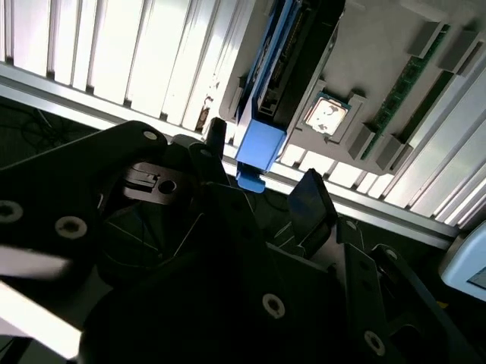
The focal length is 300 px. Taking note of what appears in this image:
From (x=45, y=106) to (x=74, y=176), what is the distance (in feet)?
1.017

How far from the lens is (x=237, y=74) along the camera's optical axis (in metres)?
0.301

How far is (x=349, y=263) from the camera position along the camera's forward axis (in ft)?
0.303

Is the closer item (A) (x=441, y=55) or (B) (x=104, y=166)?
(B) (x=104, y=166)

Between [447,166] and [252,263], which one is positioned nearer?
[252,263]

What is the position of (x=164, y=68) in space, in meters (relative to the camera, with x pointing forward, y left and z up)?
(0.302, 0.079, 0.113)

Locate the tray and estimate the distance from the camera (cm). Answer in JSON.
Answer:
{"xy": [357, 45], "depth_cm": 28.1}

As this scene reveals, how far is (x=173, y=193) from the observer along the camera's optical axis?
105mm

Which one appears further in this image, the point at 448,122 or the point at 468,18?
the point at 448,122

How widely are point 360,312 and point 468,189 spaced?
38.5cm

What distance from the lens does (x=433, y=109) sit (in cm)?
31.8

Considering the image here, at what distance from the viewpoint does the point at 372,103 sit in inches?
12.18

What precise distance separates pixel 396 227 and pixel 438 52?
0.720 feet

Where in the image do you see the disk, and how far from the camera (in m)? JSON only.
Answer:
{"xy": [304, 45], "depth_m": 0.146}

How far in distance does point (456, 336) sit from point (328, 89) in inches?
10.01

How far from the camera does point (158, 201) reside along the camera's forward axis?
10.3 centimetres

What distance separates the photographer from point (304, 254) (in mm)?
124

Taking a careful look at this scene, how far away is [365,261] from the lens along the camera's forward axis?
9.8 cm

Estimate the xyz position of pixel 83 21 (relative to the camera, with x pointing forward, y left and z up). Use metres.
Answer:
(0.281, 0.151, 0.151)
